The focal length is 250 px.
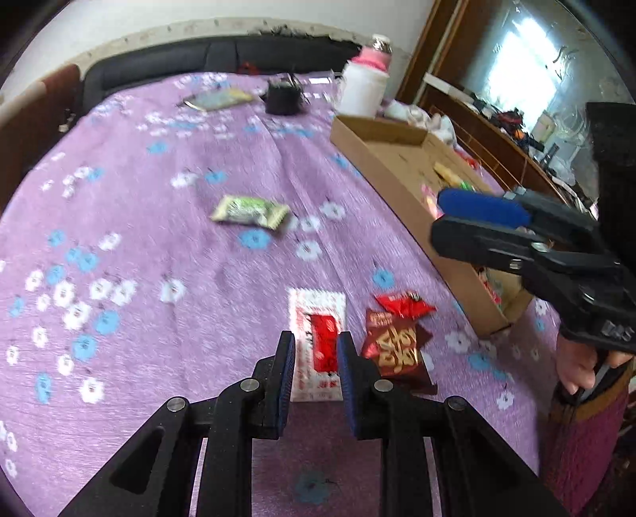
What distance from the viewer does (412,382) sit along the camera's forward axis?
130mm

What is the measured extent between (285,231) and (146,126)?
0.305 meters

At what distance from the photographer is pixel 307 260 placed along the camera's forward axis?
0.603ft

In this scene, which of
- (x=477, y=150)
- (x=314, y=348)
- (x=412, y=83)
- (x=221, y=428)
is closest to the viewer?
(x=221, y=428)

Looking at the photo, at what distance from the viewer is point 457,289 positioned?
18.9cm

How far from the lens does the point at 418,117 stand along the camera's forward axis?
1.334ft

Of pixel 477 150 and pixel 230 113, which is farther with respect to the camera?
pixel 477 150

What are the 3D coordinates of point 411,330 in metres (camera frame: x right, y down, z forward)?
(0.060, 0.034, 0.140)

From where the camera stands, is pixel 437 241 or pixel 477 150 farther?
pixel 477 150

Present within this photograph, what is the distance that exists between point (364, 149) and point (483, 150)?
3.208 feet

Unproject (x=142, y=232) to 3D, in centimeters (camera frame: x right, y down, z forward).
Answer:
(-14.1, -3.4, 16.2)

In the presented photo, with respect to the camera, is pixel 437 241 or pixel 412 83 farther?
pixel 412 83

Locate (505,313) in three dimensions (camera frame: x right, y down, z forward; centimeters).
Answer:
(19.2, 3.9, 18.8)

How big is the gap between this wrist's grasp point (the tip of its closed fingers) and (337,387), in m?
0.035

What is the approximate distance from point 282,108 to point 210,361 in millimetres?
364

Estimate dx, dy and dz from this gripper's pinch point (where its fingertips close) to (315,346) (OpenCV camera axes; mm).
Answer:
(1, 7, 7)

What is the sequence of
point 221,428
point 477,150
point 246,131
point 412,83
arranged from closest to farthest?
point 221,428 → point 246,131 → point 477,150 → point 412,83

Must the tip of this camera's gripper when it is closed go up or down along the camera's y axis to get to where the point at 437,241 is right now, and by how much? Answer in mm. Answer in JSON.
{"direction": "up", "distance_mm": 49}

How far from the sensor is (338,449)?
0.114 metres

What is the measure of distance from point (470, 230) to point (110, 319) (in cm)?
20.9

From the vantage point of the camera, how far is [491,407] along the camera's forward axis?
0.459ft

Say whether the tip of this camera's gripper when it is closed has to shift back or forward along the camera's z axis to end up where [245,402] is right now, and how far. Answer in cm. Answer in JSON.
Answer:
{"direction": "back", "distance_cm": 6.2}

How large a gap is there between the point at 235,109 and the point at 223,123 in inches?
2.46

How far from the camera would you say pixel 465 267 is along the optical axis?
175 millimetres

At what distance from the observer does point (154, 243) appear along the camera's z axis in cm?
15.9

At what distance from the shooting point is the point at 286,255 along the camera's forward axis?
18.2cm

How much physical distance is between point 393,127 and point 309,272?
0.954 ft
